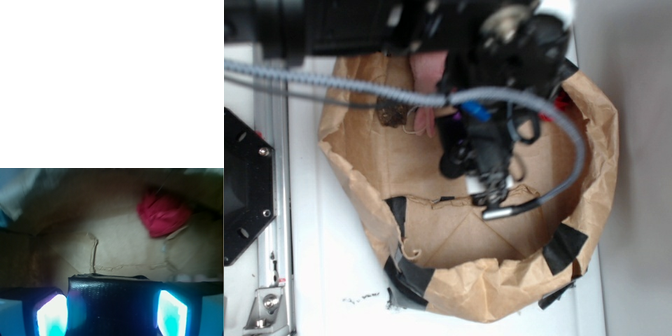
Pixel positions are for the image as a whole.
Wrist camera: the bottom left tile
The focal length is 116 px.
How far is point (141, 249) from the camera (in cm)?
16.4
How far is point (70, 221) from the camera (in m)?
0.18
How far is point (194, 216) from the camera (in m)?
0.15
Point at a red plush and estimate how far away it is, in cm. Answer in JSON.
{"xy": [162, 214], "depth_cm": 12.0}
